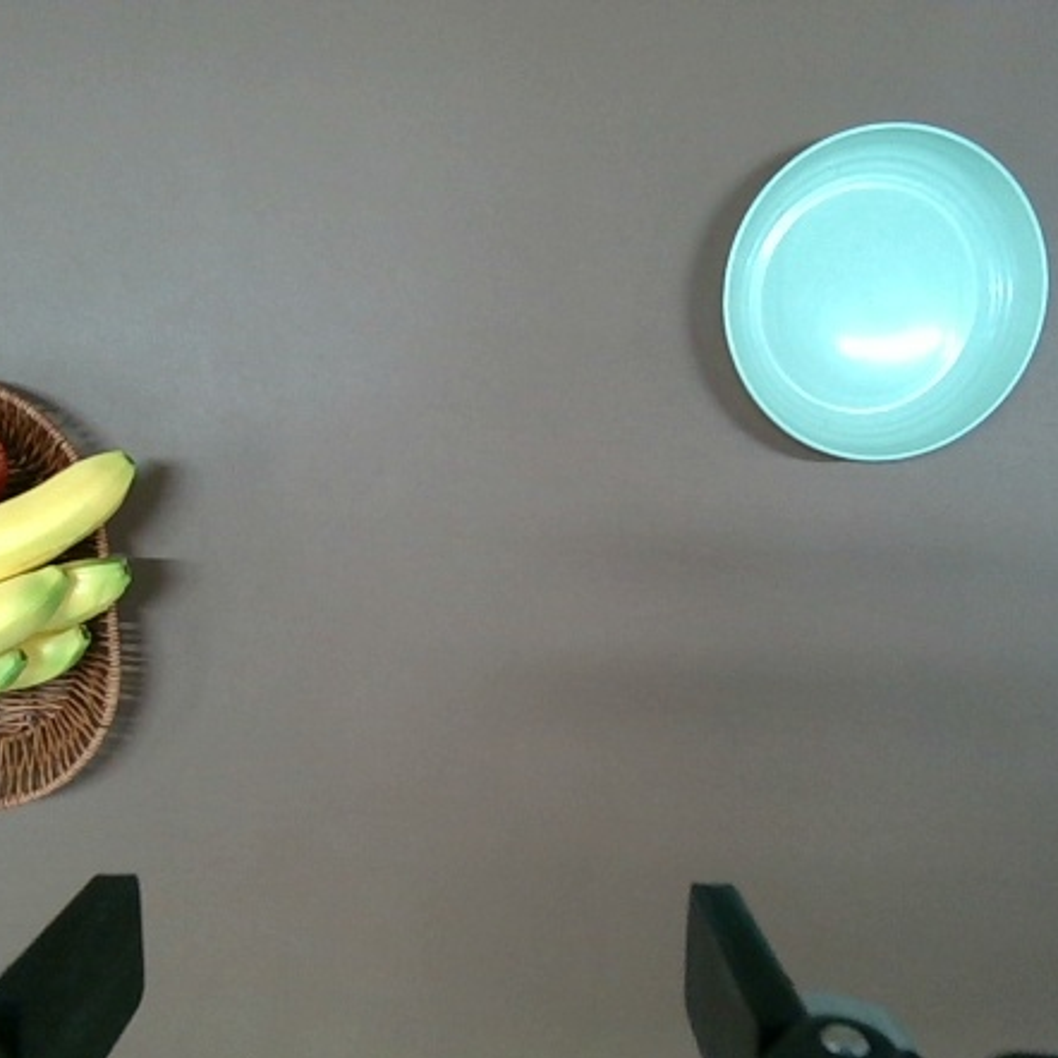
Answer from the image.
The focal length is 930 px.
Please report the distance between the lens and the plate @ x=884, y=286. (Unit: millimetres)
Judging by eye, the plate @ x=884, y=286 is 577 millimeters from the camera.
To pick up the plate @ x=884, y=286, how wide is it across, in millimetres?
Width-wise, the plate @ x=884, y=286 comes in at 196 millimeters.
